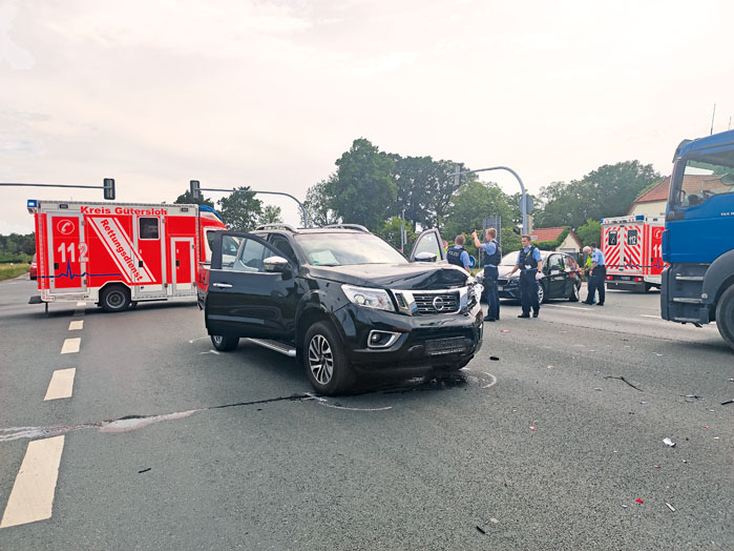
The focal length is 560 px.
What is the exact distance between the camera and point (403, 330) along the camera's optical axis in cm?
509

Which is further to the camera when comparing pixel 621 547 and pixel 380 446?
pixel 380 446

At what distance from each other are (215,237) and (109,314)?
8046mm

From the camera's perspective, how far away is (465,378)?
619 centimetres

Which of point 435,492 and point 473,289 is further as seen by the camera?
point 473,289

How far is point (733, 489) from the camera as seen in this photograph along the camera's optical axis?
129 inches

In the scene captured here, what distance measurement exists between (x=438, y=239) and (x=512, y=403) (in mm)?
8467

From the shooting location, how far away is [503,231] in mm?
62425

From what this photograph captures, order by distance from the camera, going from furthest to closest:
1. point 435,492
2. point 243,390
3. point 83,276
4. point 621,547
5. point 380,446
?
1. point 83,276
2. point 243,390
3. point 380,446
4. point 435,492
5. point 621,547

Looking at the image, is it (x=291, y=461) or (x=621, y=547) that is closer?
(x=621, y=547)

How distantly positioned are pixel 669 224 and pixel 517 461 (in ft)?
20.4

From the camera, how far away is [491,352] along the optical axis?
25.6 ft

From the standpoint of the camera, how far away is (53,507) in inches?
126

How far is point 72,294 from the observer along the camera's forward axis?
14.0 metres

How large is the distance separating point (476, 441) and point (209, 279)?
14.5 feet

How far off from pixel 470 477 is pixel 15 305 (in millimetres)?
18892

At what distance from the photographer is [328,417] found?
4793 mm

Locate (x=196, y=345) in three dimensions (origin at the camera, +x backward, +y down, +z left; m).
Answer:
(-8.85, 1.11, 2.70)

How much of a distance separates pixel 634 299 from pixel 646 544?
678 inches

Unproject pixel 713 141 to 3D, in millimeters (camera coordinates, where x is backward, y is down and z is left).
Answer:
(-8168, -1960, -5073)

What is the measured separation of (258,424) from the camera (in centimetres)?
465

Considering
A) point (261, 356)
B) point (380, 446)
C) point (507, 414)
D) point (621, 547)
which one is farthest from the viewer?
point (261, 356)

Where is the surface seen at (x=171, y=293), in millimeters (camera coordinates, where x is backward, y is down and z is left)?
(-15247, 503, 5335)
